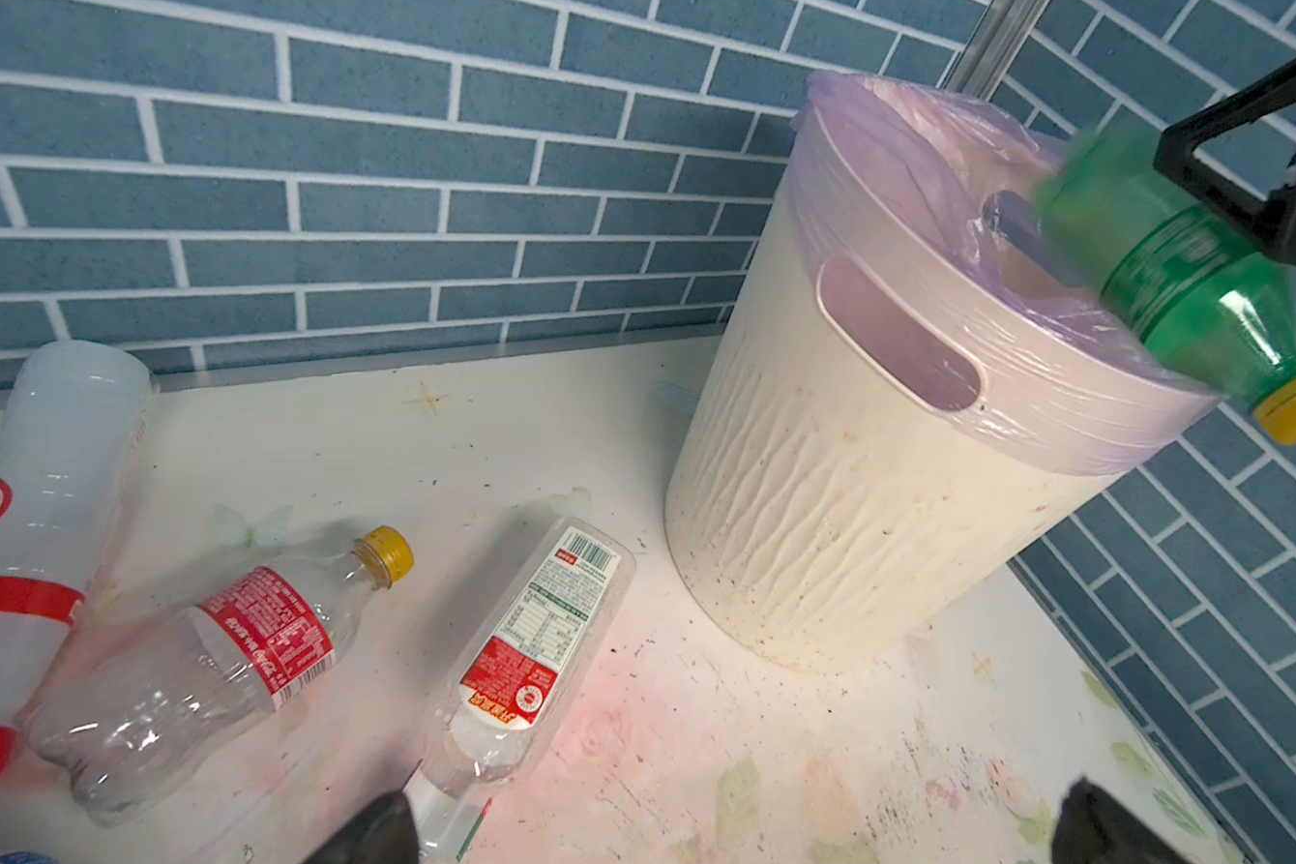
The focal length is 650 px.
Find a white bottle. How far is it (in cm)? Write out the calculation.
Location: (535, 644)
Edge pixels: (458, 664), (562, 716)
Span in pixels = √((562 - 458)² + (716 - 664)²) = 116 px
Real span ≈ 6.0 cm
Depth = focal length · real span / span in pixels = 650 · 6.0 / 116 = 33.6 cm
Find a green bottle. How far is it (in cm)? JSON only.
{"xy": [1186, 278], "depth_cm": 24.6}
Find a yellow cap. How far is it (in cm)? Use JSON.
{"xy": [1295, 415], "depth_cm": 23.2}
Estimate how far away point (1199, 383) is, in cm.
25.4
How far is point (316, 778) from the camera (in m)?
0.33
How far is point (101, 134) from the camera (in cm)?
33.6
